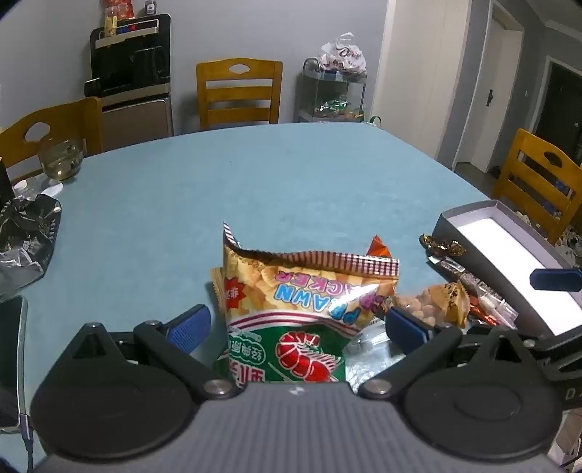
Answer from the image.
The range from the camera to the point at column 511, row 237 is thirty-eight centimetres.
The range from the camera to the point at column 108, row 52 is eighty-two centimetres.
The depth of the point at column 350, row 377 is twenty centimetres.
